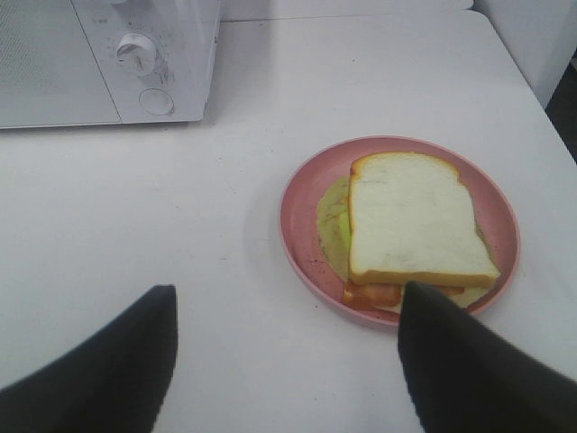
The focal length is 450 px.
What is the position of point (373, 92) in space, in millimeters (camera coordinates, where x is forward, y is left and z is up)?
(569, -108, 134)

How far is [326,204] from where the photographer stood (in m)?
0.431

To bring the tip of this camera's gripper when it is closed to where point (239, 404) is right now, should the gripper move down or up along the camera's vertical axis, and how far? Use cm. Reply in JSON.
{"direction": "down", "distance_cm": 12.2}

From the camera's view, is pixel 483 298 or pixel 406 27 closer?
pixel 483 298

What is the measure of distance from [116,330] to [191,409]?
281mm

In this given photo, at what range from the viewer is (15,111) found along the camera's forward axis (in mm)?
501

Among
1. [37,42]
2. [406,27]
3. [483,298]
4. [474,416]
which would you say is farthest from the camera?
[406,27]

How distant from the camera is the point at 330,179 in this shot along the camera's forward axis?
46.0 centimetres

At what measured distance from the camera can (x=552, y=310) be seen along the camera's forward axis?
0.377 metres

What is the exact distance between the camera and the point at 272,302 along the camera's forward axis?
0.388 metres

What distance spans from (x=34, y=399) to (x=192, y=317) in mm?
326

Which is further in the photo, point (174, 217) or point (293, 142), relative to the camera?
point (293, 142)

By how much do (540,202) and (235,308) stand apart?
1.032 ft

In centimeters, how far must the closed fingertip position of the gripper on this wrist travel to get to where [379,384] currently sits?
25.7

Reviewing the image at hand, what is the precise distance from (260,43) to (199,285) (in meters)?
0.389

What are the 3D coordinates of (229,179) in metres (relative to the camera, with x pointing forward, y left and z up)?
(0.482, 0.063, 0.021)

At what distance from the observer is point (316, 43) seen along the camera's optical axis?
0.643m

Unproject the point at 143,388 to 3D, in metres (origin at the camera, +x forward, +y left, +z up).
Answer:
(0.094, 0.030, -0.039)

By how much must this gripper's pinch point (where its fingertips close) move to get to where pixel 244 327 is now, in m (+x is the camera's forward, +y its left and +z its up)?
(0.255, 0.036, -0.075)

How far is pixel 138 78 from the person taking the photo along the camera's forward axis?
47.1cm

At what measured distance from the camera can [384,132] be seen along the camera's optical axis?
0.521 meters

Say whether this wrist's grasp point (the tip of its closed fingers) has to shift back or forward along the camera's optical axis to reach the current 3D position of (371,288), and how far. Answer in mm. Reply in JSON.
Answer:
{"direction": "forward", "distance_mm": 236}

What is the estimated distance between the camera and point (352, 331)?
1.212 ft

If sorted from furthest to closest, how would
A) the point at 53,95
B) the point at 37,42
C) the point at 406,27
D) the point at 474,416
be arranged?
the point at 406,27
the point at 53,95
the point at 37,42
the point at 474,416

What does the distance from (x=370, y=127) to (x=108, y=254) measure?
0.315 meters

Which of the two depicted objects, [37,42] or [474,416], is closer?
[474,416]

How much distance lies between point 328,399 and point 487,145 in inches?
12.86
